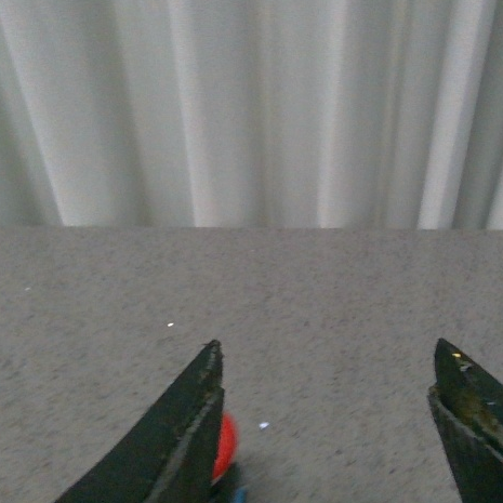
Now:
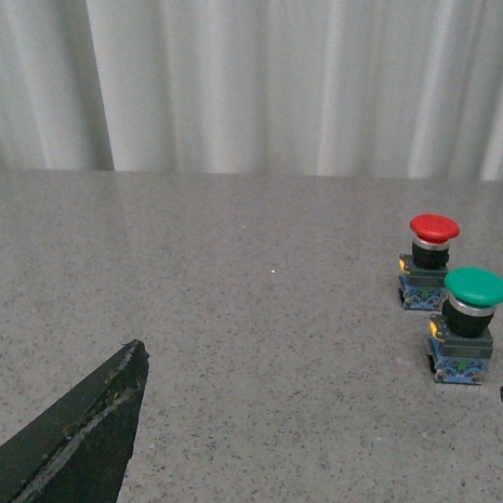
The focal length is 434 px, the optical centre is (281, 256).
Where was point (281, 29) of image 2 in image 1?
[125, 49]
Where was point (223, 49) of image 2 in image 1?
[41, 80]
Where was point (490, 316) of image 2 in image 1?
out of view
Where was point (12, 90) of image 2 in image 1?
out of view
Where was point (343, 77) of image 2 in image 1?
[210, 113]
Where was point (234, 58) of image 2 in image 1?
[61, 92]
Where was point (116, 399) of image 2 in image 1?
on the gripper
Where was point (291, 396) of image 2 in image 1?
out of view
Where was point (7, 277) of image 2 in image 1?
out of view
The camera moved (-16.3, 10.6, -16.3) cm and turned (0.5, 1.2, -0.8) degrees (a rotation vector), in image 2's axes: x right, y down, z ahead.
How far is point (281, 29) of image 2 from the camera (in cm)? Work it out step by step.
In image 1: (125, 49)
Lens distortion: small
Without the rotation = (125, 49) rotated by (-0.5, -1.2, 0.8) degrees = (118, 50)
Parallax in x = 118 - 281 = -163 px
Pixels from centre = 118 - 281 = -163 px
Depth = (focal length * move right - pixels from centre * move ahead) / parallax = (434 * (-16.3) - (-163) * (-16.3)) / (-163) = (-7074.2 - 2656.9) / (-163) = -9731.1 / (-163) = 59.7 cm
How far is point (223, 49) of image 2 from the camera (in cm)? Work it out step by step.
In image 1: (41, 80)
Lens distortion: small
Without the rotation = (41, 80) rotated by (-0.5, -1.2, 0.8) degrees = (32, 79)
Parallax in x = 32 - 223 = -191 px
Pixels from centre = 32 - 281 = -249 px
Depth = (focal length * move right - pixels from centre * move ahead) / parallax = (434 * (-16.3) - (-249) * (-16.3)) / (-191) = (-7074.2 - 4058.7) / (-191) = -11132.9 / (-191) = 58.3 cm
